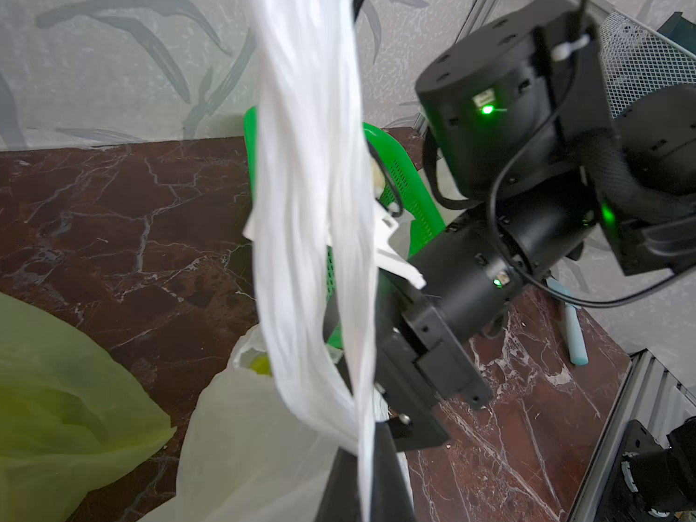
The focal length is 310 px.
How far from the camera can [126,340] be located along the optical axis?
1.078ft

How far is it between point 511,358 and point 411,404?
0.411 meters

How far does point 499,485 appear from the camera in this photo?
1.184ft

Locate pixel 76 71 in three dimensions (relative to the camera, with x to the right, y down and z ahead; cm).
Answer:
(-33.8, -22.2, 41.5)

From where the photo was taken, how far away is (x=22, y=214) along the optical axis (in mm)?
368

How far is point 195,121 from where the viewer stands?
0.541 meters

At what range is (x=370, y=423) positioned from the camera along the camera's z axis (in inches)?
3.11

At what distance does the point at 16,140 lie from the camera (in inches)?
16.95

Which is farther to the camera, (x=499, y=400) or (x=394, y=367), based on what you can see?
(x=499, y=400)

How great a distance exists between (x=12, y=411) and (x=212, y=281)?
0.669 ft

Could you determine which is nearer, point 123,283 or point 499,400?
point 123,283

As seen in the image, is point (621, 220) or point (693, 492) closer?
point (621, 220)

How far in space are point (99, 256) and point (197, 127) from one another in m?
0.276

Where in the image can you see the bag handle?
(309, 203)

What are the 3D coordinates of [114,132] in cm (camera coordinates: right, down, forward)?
(-34.2, -17.7, 48.4)

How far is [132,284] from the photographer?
14.25 inches

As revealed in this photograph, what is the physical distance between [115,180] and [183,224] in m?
0.104

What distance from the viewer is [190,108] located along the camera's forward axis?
1.714 ft
